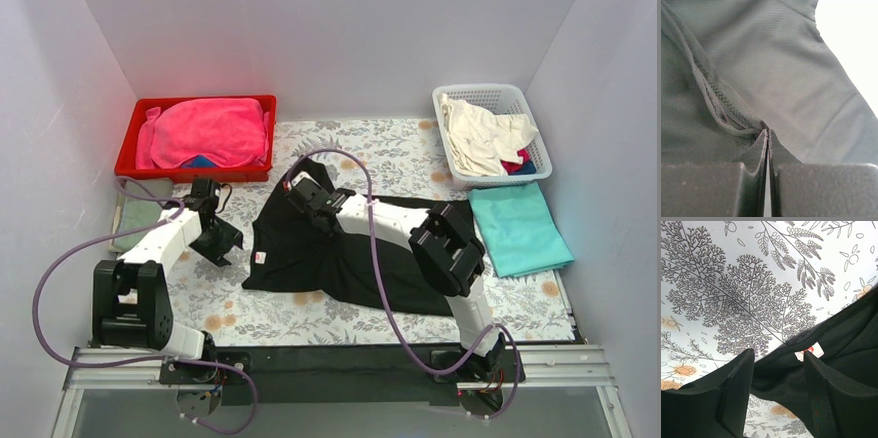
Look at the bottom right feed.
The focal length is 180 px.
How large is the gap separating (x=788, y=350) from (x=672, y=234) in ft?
0.470

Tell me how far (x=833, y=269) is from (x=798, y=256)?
0.033 meters

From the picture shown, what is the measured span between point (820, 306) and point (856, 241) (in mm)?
60

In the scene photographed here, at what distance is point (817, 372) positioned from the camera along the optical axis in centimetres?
9.4

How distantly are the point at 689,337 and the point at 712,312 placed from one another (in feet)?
0.125

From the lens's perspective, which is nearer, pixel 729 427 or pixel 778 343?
pixel 729 427

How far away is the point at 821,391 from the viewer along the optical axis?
0.081 m

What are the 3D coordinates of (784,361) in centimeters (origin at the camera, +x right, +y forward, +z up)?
(1.7, 21.0, -3.7)

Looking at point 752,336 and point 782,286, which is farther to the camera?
point 752,336

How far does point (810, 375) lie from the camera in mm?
110

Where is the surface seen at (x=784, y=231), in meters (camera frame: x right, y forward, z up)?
(0.010, 0.125, 0.068)

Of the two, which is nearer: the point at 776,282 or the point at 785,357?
the point at 776,282

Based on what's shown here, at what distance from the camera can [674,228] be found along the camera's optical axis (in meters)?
0.116

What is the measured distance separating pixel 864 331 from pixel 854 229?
0.109 metres

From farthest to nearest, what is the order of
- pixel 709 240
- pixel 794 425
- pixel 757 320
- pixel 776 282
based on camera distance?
pixel 794 425 > pixel 757 320 > pixel 776 282 > pixel 709 240

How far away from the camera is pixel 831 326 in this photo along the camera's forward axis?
18.6 cm

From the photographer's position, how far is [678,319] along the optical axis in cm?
16.0

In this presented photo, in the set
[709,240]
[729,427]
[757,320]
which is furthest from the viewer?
[757,320]

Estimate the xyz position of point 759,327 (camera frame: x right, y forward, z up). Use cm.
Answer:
(-1.0, 17.8, 0.2)

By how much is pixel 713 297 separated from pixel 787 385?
151 mm

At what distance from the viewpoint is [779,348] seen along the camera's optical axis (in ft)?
0.659

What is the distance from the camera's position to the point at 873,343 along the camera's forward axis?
212 millimetres

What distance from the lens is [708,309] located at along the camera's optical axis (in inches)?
6.22
